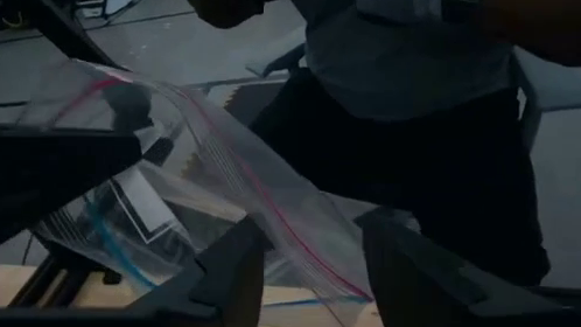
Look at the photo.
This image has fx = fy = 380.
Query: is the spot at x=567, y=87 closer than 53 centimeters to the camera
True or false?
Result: false
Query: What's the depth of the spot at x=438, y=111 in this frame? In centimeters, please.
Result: 73.0 centimeters
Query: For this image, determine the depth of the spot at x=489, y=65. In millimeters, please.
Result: 692 millimeters
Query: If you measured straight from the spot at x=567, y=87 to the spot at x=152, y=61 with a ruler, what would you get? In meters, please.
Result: 3.117 meters
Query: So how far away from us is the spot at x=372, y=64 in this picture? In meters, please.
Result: 0.705 meters
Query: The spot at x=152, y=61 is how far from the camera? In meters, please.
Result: 3.197 meters
